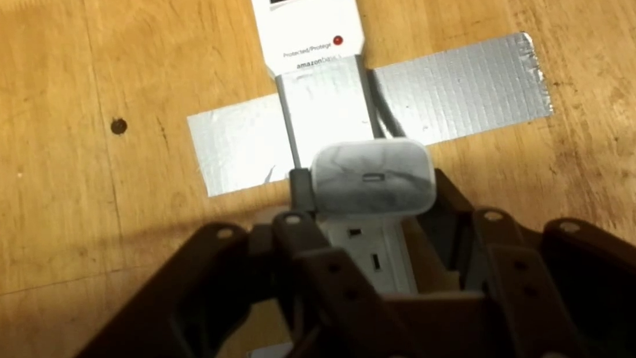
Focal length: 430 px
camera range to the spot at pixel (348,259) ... 9.5 centimeters
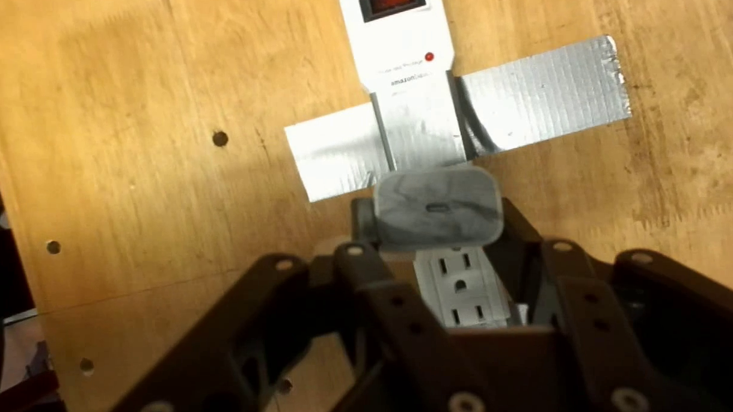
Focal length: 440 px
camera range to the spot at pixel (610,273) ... 12.1 centimeters
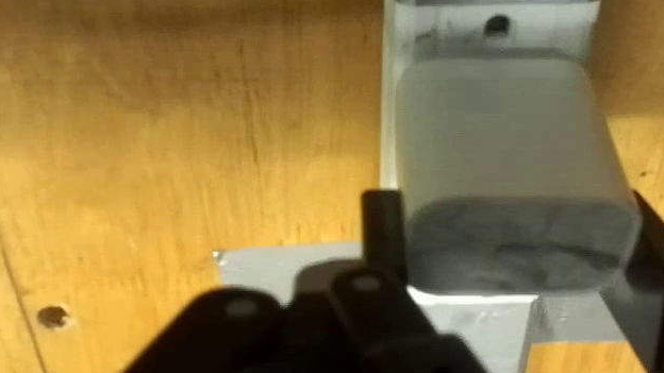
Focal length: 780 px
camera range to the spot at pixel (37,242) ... 23.1 centimeters
